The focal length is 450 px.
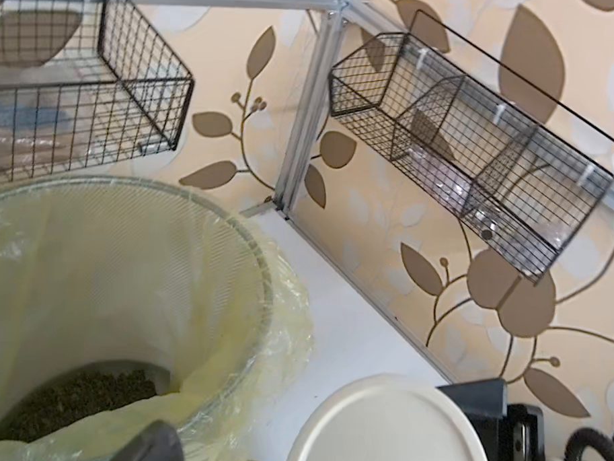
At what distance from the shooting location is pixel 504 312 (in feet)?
2.30

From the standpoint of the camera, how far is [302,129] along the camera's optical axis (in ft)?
2.83

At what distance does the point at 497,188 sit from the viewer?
597 millimetres

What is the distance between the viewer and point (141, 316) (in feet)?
1.90

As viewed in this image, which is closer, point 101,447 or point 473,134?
point 101,447

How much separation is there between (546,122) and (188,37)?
1.590 feet

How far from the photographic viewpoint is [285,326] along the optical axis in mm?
400

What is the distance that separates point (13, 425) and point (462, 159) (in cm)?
59.8

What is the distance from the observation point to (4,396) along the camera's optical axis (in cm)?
54.3

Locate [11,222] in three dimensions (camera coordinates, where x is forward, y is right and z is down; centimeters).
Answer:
(44.8, -24.2, -1.0)

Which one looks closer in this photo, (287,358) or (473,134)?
(287,358)

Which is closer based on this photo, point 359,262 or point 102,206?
point 102,206

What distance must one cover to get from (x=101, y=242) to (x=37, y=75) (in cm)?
15.5

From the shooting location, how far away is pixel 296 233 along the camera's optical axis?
0.91 m

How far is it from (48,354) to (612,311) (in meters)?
0.69

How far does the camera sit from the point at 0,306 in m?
0.48

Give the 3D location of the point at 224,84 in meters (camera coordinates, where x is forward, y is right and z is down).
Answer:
(0.704, -0.115, -0.207)

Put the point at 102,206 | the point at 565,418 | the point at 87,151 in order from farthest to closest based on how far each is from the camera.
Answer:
the point at 565,418, the point at 102,206, the point at 87,151

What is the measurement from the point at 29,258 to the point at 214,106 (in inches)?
13.00

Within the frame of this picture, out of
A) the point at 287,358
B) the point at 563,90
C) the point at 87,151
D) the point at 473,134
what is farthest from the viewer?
the point at 473,134

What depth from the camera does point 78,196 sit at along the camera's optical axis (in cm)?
47.4

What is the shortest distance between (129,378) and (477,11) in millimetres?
636

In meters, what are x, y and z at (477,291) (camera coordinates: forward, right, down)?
(0.725, 0.291, 0.096)
